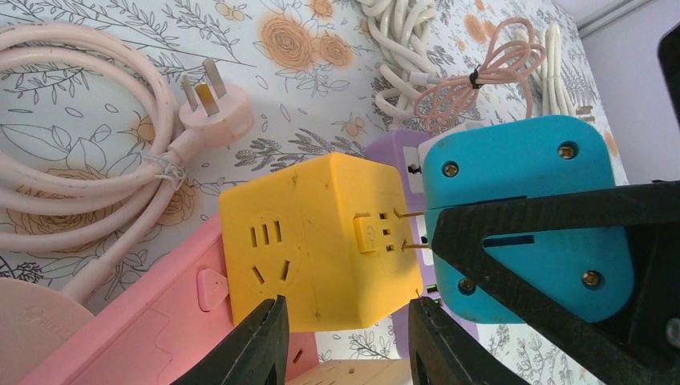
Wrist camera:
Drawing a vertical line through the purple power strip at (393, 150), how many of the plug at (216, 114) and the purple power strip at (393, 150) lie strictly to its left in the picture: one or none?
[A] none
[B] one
[B]

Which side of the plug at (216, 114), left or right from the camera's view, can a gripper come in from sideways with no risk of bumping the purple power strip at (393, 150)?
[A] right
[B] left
[B]

